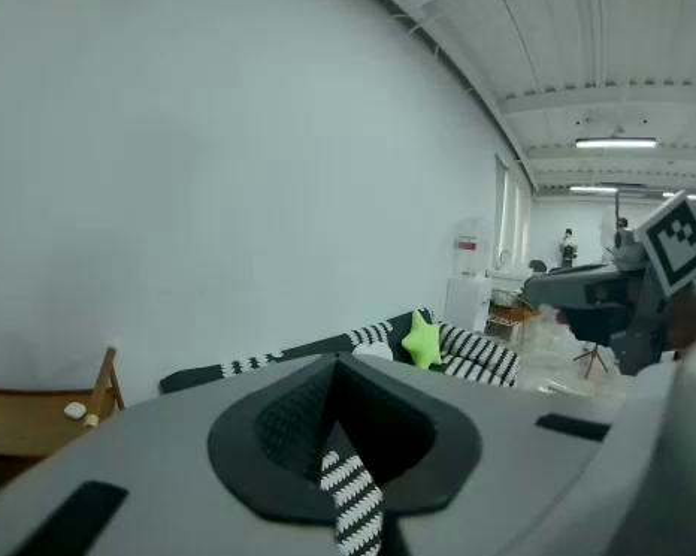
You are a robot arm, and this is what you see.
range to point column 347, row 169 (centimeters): 96.3
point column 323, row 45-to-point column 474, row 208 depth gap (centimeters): 131.4
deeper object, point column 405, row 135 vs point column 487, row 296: point column 487, row 296
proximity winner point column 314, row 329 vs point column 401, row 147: point column 314, row 329
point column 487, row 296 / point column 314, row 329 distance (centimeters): 154.5
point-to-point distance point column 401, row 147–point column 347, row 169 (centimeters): 47.1
